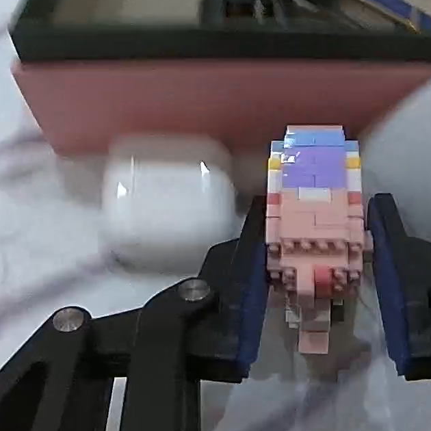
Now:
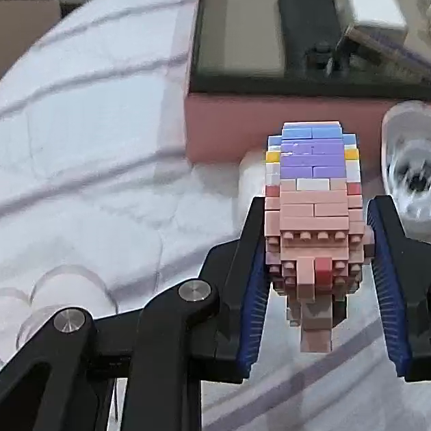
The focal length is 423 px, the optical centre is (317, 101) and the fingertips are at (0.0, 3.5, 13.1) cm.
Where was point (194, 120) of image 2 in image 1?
[47, 95]
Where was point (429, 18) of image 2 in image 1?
out of view
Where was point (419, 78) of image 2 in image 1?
[393, 23]
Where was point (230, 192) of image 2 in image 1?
[93, 196]
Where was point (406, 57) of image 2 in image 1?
out of view
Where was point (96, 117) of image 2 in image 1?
out of view
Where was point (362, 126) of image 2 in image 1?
[302, 95]
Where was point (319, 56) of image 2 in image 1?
out of view
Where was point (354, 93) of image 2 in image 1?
[289, 52]
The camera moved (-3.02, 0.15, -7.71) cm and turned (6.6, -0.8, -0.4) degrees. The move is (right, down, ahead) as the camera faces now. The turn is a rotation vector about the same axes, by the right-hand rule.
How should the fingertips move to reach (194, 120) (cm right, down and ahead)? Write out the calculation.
Same point in image 1: (47, 95)
Lens distortion: too large to triangulate
Estimated depth: about 18.6 cm
Right of the camera: about -5.6 cm
Down from the camera: about 0.8 cm
Offset = (right, down, depth) - fingertips = (-5.6, 0.8, 18.6) - (0.0, 3.5, 13.1) = (-5.6, -2.7, 5.5) cm
If I closed now, would that point be between the fingertips? no
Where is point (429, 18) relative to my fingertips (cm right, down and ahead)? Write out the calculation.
Same point in image 1: out of view, so can't triangulate
Estimated depth: about 32.4 cm
Right of the camera: about 8.9 cm
Down from the camera: about -6.6 cm
Offset = (right, down, depth) - fingertips = (8.9, -6.6, 32.4) - (0.0, 3.5, 13.1) = (8.9, -10.1, 19.3) cm
If I closed now, would that point be between the fingertips? no
